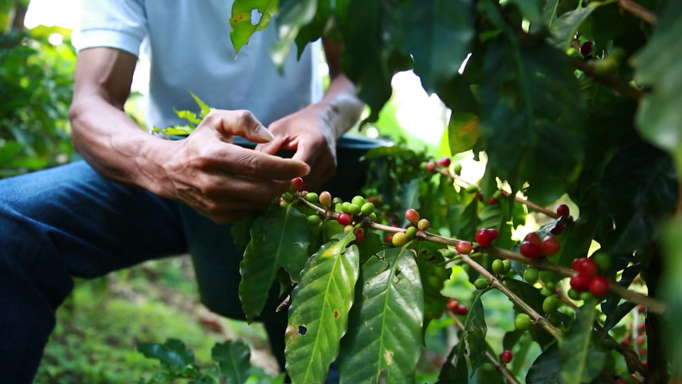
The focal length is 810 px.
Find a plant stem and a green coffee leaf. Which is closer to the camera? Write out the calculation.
Plant stem: at (512, 256), depth ≈ 75.2 cm
Green coffee leaf: at (272, 253), depth ≈ 90.2 cm
Compare the depths: 75.2 < 90.2
Closer to the camera: plant stem
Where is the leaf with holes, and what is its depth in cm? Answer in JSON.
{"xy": [384, 321], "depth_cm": 78.5}
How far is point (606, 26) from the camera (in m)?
0.771
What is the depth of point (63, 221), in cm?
117.0
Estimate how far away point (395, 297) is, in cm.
79.2
